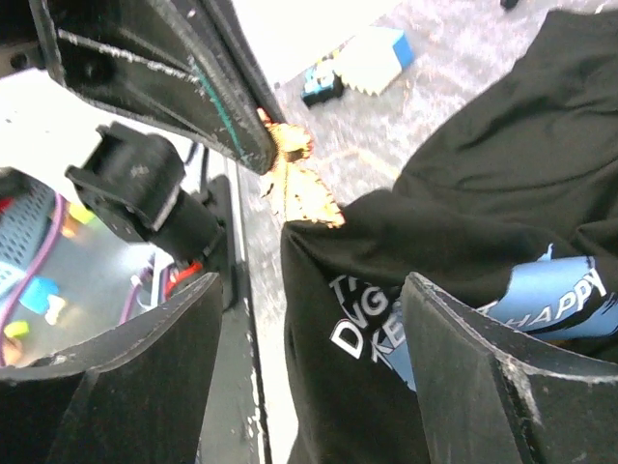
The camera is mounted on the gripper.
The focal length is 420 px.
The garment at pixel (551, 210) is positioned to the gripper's right.
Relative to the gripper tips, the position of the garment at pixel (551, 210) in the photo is higher.
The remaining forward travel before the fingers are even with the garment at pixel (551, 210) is 103 millimeters.
